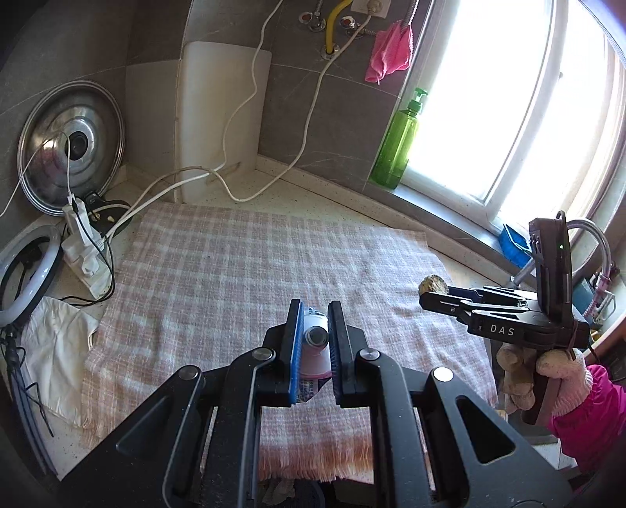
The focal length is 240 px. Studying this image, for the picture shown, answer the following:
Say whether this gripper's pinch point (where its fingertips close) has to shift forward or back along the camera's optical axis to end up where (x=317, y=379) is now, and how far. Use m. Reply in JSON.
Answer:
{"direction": "back", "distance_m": 0.027}

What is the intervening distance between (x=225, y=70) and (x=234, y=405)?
1.751 ft

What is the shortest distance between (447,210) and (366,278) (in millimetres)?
392

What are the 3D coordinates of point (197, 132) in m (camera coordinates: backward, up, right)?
(-0.402, 0.232, -0.232)

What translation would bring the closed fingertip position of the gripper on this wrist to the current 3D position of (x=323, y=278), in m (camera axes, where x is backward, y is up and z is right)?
(-0.287, -0.017, 0.016)

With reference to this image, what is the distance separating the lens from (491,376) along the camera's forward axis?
0.302m

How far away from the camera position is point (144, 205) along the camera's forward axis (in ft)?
1.085

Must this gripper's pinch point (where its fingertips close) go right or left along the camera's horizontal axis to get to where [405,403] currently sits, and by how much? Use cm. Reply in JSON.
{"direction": "right", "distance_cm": 2.4}

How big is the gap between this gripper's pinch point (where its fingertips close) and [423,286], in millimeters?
147

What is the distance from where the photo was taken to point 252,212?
19.51 inches

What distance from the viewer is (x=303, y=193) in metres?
0.638

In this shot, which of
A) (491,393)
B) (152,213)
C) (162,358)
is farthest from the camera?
(152,213)

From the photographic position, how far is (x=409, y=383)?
6.2 cm

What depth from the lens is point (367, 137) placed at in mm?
529

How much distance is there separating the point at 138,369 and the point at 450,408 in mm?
320

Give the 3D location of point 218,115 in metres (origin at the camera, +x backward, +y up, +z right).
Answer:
(-0.426, 0.282, -0.202)

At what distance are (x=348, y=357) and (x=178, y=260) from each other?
37.4 cm

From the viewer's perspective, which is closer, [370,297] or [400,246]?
[370,297]

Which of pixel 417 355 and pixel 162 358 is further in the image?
pixel 417 355

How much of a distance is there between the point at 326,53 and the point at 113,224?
59.5 centimetres

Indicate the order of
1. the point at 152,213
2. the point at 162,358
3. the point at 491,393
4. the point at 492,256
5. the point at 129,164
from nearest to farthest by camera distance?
1. the point at 162,358
2. the point at 491,393
3. the point at 152,213
4. the point at 129,164
5. the point at 492,256

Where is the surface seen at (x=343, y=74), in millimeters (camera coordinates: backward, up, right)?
(-453, 404, 69)

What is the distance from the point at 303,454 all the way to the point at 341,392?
237 mm

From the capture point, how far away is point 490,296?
8.13 inches

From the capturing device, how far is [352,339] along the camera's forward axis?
8.8 centimetres

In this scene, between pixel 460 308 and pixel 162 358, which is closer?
pixel 460 308

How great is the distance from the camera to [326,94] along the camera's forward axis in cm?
49.8
